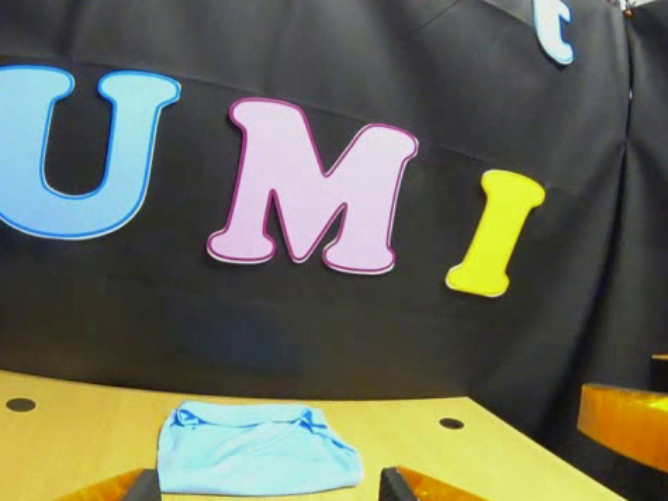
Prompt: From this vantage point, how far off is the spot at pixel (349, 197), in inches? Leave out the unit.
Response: 31

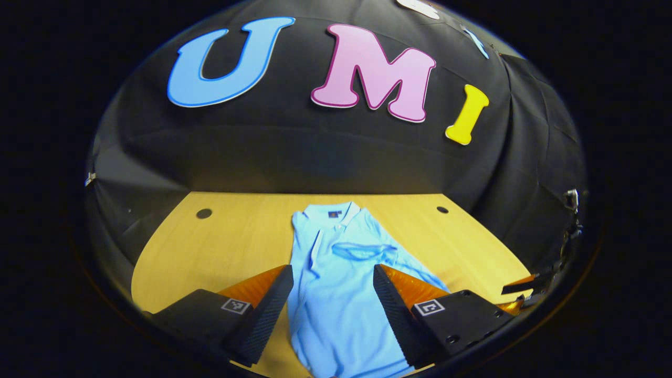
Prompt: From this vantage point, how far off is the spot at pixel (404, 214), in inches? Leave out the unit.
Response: 20

